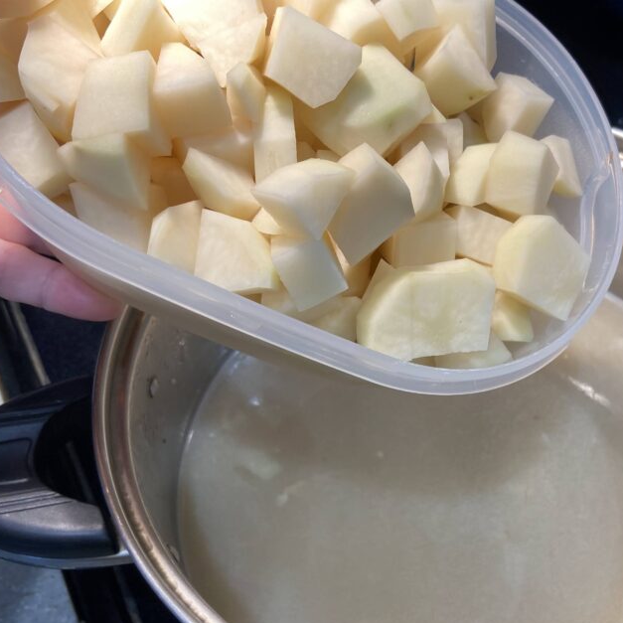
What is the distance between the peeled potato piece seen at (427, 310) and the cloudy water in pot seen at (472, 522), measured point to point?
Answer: 0.113 m
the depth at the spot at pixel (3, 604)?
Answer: 0.482 m
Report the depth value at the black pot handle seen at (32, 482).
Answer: 0.399 m
